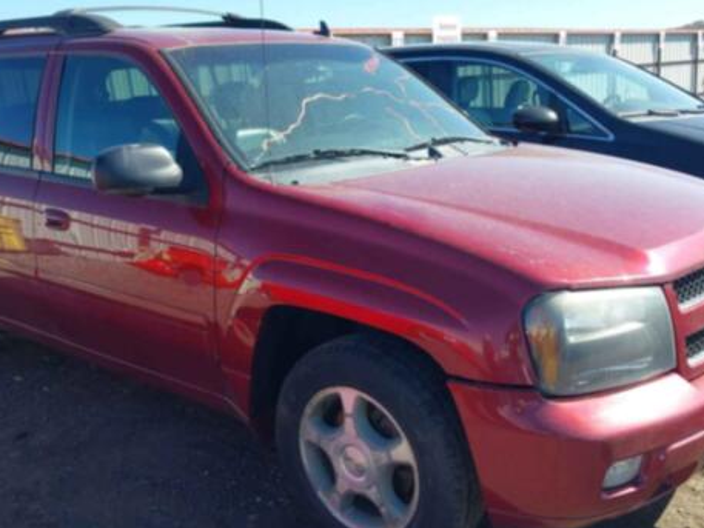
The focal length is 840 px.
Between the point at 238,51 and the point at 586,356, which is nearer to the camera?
the point at 586,356

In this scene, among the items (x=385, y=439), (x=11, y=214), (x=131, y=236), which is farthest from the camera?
(x=11, y=214)

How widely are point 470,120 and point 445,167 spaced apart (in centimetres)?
95

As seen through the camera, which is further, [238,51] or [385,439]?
[238,51]

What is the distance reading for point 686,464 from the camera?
8.25 ft

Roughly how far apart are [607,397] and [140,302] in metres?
1.91

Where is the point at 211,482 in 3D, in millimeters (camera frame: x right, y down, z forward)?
(-604, 942, 3573)

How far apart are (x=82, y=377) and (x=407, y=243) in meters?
2.98

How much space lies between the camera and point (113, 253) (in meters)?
3.49

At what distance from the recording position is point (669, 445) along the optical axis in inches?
96.0

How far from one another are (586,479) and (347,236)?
105 centimetres

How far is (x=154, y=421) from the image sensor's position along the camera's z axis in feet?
13.8

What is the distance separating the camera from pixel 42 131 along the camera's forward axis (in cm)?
390

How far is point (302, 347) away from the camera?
10.4 ft

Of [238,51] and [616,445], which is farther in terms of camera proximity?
[238,51]

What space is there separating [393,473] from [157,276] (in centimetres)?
124

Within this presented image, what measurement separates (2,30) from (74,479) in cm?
241

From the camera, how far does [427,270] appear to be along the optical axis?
2.53 m

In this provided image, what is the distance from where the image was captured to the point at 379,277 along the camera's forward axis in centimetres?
261

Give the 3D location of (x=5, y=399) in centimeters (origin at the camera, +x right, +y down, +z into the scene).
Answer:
(-193, 75, 462)

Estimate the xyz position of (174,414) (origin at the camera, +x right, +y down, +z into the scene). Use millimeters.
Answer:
(-913, 778, 4284)

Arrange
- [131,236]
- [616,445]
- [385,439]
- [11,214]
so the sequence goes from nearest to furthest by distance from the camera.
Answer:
[616,445] < [385,439] < [131,236] < [11,214]

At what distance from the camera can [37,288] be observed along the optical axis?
13.1 ft
